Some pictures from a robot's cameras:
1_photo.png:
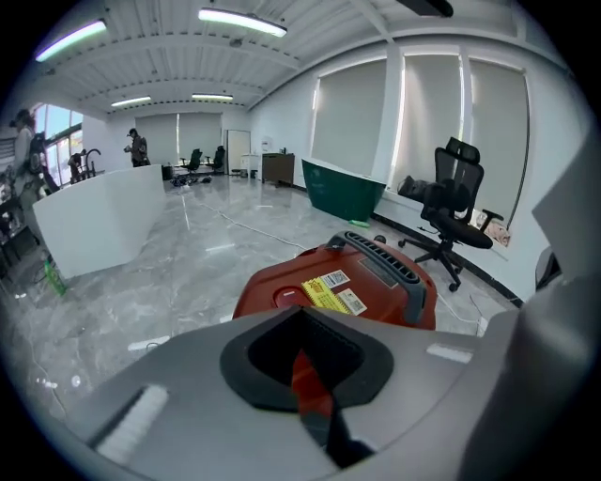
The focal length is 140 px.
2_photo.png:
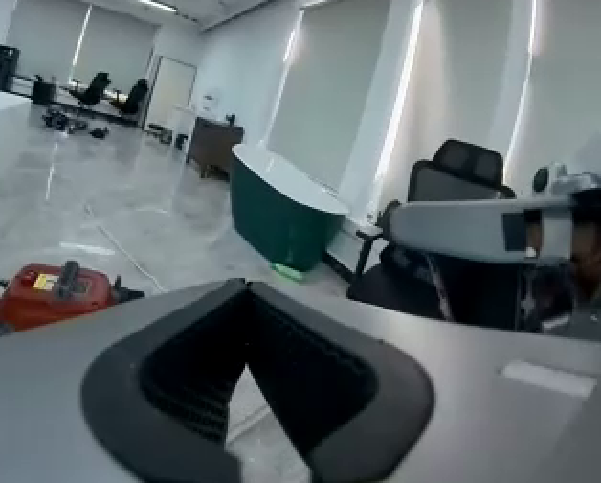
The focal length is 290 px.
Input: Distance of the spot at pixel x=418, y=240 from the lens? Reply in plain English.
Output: That's 0.16 meters.
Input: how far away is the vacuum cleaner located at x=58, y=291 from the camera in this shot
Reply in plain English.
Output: That's 0.54 meters.
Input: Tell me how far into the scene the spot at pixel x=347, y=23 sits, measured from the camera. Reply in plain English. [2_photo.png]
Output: I'd estimate 2.42 meters.
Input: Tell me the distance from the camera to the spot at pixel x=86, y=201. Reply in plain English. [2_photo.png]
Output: It's about 1.79 meters away.
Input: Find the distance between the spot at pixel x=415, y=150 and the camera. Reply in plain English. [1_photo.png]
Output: That's 1.35 meters.
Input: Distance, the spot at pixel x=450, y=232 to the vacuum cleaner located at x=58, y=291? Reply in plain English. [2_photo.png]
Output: Roughly 0.74 meters.
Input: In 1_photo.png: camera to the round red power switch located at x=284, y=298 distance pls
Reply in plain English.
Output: Approximately 0.13 meters.
